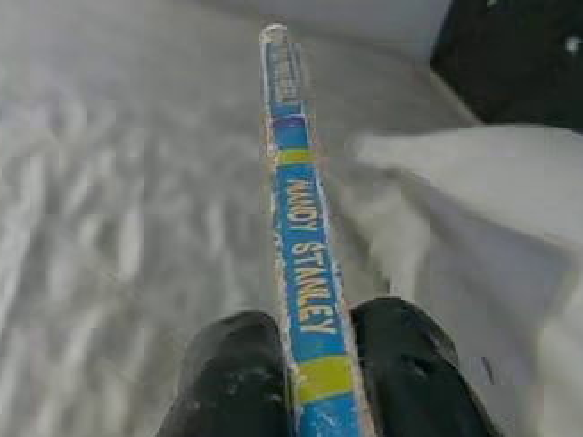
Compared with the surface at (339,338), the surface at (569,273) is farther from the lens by 30.2cm.
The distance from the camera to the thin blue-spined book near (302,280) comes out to 9.8cm.
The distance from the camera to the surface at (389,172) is 57.1cm.
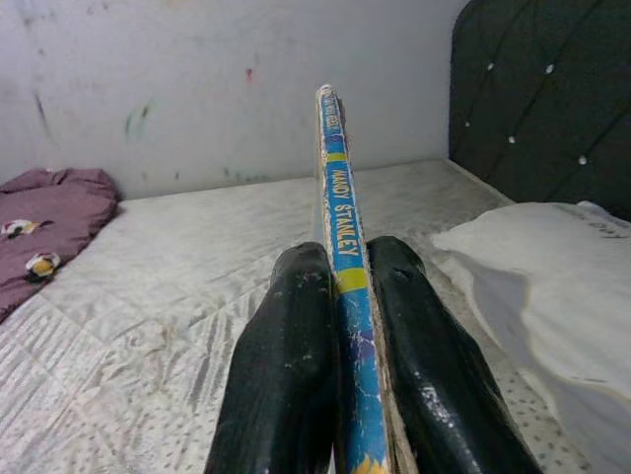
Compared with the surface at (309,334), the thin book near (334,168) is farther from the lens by 6.4cm.
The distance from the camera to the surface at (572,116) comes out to 84.1cm.
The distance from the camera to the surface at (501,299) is 58.5cm.
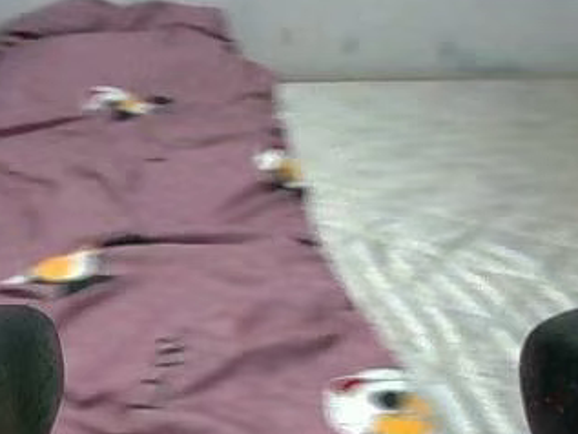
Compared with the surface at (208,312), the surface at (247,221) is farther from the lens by 18.5cm.
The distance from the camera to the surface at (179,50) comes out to 122.0cm.
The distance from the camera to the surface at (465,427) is 51.6cm.
